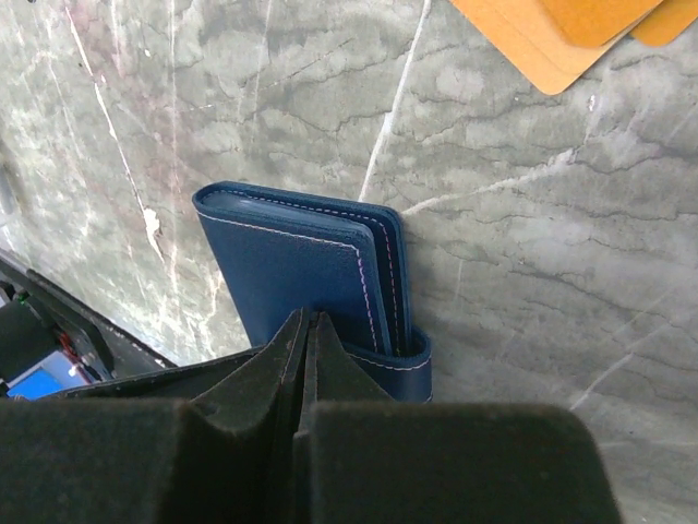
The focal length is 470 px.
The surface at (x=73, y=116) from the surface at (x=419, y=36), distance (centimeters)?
about 17.8 centimetres

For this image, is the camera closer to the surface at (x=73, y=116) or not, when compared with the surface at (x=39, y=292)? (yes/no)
yes

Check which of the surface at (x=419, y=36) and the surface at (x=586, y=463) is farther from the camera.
the surface at (x=419, y=36)

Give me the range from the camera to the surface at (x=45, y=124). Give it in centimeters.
about 23.2 centimetres

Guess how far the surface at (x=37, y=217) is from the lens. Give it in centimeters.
about 32.7 centimetres

